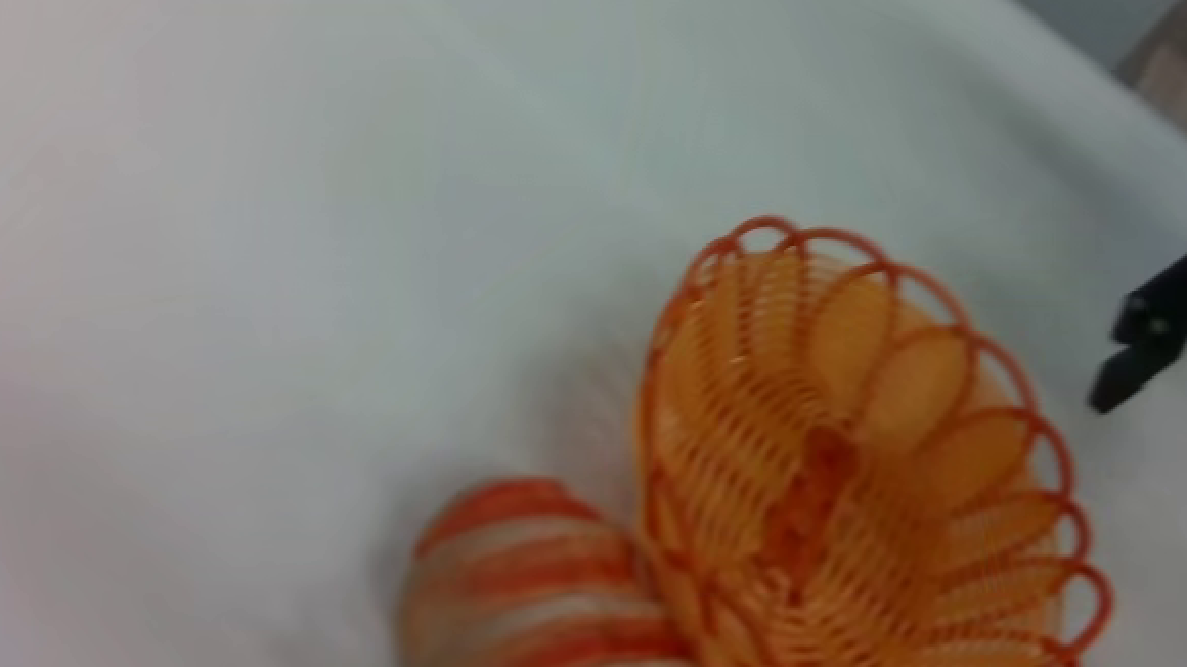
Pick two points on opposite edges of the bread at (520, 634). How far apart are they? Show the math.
True size ≈ 6.1 cm
Opposite edges: (398, 634), (678, 634)
Apparent size = 678 - 398 = 280 px
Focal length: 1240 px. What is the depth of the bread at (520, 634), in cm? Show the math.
Distance from the camera = focal length · true size / apparent size = 1240 · 6.1 / 280 = 27.0 cm
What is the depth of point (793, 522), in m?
0.335
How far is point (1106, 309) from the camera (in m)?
0.539
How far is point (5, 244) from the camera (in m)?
0.301
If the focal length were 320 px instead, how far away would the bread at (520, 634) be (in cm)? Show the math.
Distance from the camera = focal length · true size / apparent size = 320 · 6.1 / 280 = 7.0 cm
